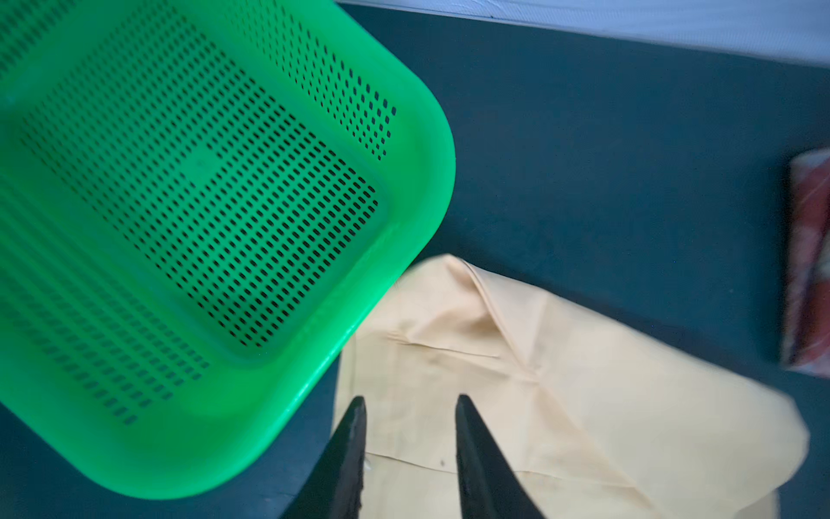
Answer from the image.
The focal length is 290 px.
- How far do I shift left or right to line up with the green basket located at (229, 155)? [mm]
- 161mm left
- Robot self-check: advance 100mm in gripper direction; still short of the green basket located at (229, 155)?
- yep
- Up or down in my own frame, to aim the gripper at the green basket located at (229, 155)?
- up
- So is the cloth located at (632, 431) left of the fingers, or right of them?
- right
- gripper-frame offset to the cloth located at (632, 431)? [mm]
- 200mm right; 163mm down; 101mm forward
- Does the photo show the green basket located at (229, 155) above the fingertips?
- yep
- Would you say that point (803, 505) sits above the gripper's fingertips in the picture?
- nope
